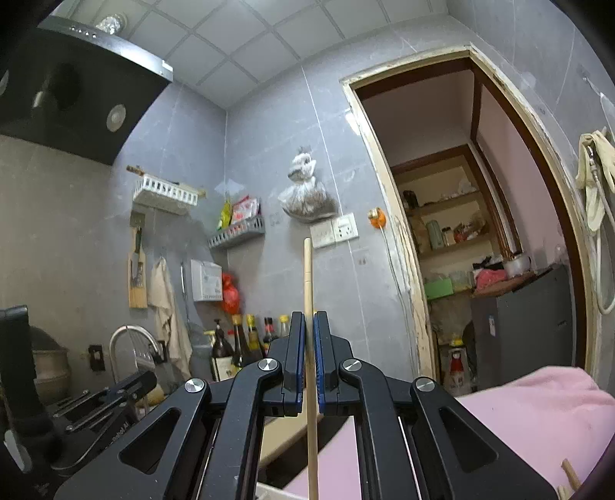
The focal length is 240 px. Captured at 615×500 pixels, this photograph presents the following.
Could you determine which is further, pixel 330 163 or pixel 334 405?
pixel 330 163

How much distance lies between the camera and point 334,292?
800mm

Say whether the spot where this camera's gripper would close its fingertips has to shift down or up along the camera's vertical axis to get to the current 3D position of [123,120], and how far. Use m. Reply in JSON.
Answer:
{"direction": "up", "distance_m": 0.447}

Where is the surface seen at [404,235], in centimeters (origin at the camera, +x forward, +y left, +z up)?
(71.5, -32.2, 7.0)

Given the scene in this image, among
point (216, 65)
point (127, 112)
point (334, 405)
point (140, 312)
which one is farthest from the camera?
point (216, 65)

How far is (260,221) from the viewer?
97.2 cm

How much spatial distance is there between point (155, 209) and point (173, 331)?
0.476 metres

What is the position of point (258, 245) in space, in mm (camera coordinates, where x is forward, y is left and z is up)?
(997, 197, 48)

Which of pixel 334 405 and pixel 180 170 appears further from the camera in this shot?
pixel 180 170

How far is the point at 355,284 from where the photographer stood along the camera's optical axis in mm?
769

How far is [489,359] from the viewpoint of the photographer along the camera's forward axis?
881mm

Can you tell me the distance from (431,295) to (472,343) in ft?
1.745

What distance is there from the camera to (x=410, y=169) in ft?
6.216

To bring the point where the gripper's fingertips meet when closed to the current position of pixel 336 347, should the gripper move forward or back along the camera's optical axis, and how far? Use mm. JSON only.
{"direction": "back", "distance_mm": 35}

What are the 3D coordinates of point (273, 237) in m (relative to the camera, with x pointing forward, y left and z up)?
(0.961, 0.128, 0.079)

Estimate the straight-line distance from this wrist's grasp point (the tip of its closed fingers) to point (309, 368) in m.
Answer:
0.027

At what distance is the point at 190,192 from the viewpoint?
82.3cm

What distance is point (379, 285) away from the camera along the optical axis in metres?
0.730

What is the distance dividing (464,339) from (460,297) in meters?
0.431

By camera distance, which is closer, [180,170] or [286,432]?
[286,432]

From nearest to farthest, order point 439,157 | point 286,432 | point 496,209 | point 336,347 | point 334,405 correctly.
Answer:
point 334,405 → point 336,347 → point 286,432 → point 496,209 → point 439,157

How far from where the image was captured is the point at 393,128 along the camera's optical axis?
171.1cm

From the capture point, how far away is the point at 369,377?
0.073m

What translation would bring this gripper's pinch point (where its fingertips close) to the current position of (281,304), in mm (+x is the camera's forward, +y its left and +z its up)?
(771, 92, -147)

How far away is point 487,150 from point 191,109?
2.089 meters

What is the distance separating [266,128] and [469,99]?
60.25 inches

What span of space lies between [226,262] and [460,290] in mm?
1681
